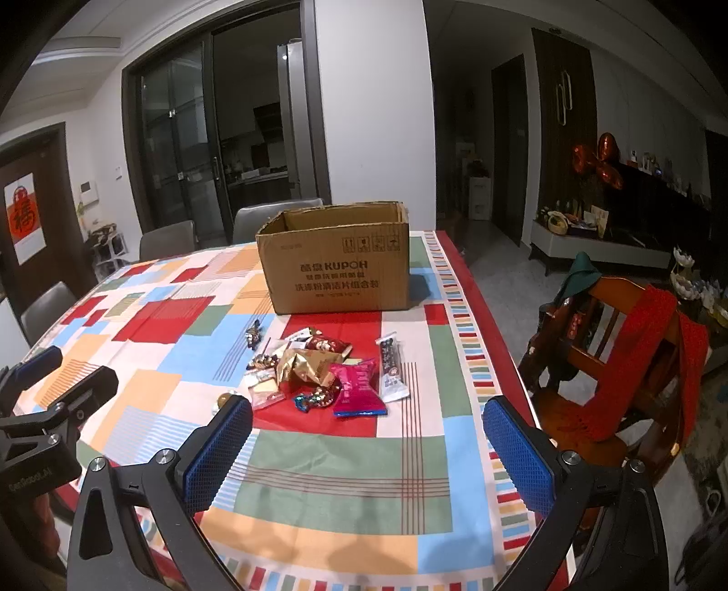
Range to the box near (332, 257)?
roughly 16.1 inches
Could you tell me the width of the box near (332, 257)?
roughly 9.0 inches
